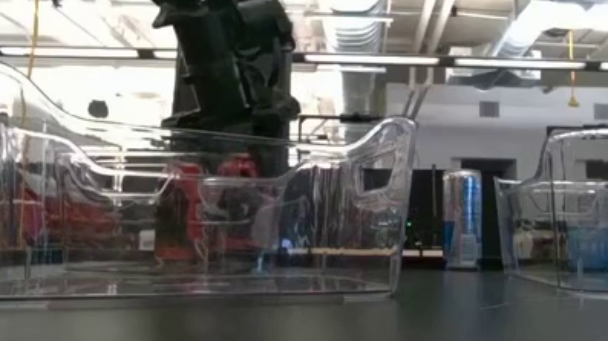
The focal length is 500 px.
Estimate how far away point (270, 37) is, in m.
0.61
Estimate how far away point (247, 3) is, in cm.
59.4
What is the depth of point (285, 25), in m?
0.62
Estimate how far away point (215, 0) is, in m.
0.57
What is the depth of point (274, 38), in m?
0.62
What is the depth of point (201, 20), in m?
0.55
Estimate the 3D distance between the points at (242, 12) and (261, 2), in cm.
3.3
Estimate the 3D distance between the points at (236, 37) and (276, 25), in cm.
5.1
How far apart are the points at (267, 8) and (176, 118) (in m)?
0.17
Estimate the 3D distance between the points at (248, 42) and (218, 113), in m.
0.10
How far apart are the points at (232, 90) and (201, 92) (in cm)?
3.5
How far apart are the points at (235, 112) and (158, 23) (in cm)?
12.3
